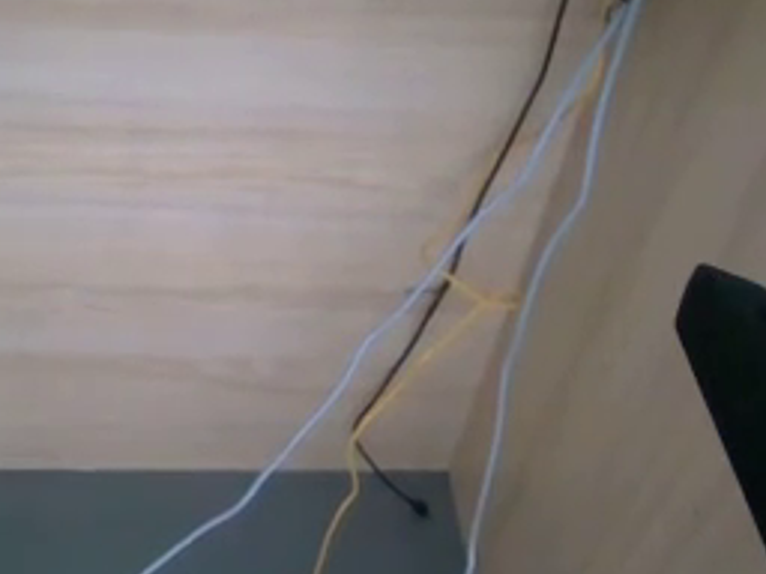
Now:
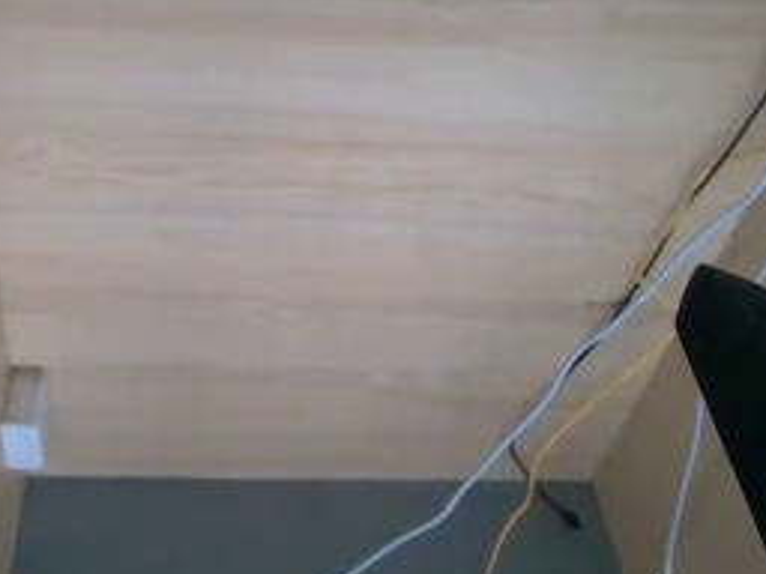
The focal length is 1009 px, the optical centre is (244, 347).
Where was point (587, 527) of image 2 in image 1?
[436, 516]
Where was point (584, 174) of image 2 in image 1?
[376, 159]
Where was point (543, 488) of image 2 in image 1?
[386, 478]
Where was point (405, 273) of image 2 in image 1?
[214, 260]
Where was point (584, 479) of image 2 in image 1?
[438, 469]
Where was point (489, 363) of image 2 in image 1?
[318, 351]
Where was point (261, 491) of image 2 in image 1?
[108, 481]
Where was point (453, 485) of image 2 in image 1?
[303, 476]
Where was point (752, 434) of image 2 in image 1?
on the gripper
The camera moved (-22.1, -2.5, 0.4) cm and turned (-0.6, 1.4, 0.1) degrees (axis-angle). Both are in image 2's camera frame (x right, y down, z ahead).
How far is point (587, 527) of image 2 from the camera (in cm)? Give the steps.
Match in image 1: (436, 516)
Lens distortion: small
Without the rotation = (436, 516) rotated by (0.6, -1.4, -0.1) degrees = (411, 504)
Shift in x = 411 - 587 = -176 px
Pixels from centre = 411 - 244 = 167 px
Depth = (focal length * move right - pixels from centre * move ahead) / shift = (1009 * (-22.1) - 167 * 0.4) / (-176) = (-22298.9 - 66.8) / (-176) = -22365.7 / (-176) = 127.1 cm
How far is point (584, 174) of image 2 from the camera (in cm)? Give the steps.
Match in image 1: (376, 159)
Lens distortion: small
Without the rotation = (376, 159) rotated by (0.6, -1.4, -0.1) degrees = (351, 148)
Shift in x = 351 - 584 = -233 px
Pixels from centre = 351 - 244 = 107 px
Depth = (focal length * move right - pixels from centre * move ahead) / shift = (1009 * (-22.1) - 107 * 0.4) / (-233) = (-22298.9 - 42.8) / (-233) = -22341.7 / (-233) = 95.9 cm
